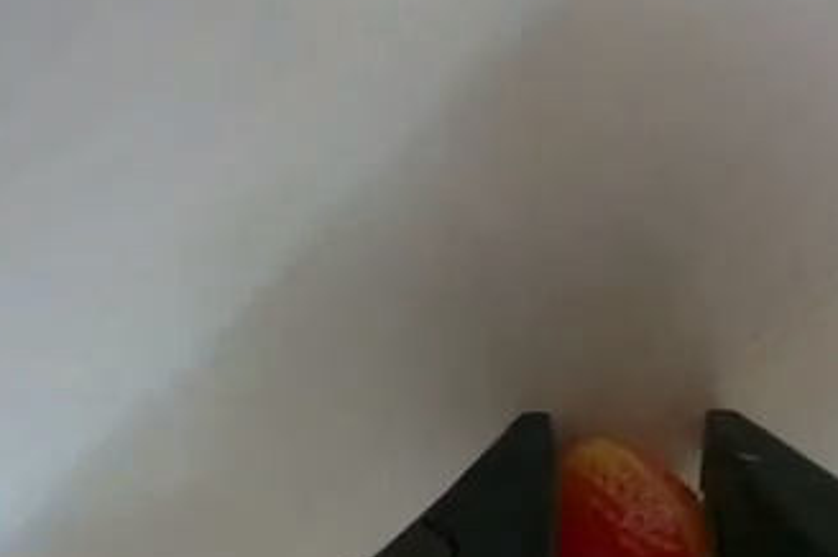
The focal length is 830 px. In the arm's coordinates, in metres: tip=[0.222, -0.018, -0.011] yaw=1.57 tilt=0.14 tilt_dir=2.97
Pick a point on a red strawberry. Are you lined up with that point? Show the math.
Red strawberry: at (624, 545)
Spot straight below the gripper: (605, 449)
Gap right in the picture ~ 0.000 m
Gap up in the picture ~ -0.002 m
Picture right, in the arm's axes = (cos(yaw), sin(yaw)) = (cos(1.57), sin(1.57)) = (0.001, 1.000)
Picture up, in the arm's axes = (-sin(yaw), cos(yaw)) = (-1.000, 0.001)
Move = gap right * picture right + gap up * picture up = 0.000 * (0.001, 1.000) + (-0.002) * (-1.000, 0.001) = (0.002, 0.000) m
Goal = tip + move = (0.222, -0.018) + (0.002, 0.000) = (0.224, -0.018) m
Length of the move = sqrt(0.002**2 + 0.000**2) = 0.002 m
Lined up (within 0.02 m)? 0.002 < 0.02, so yes
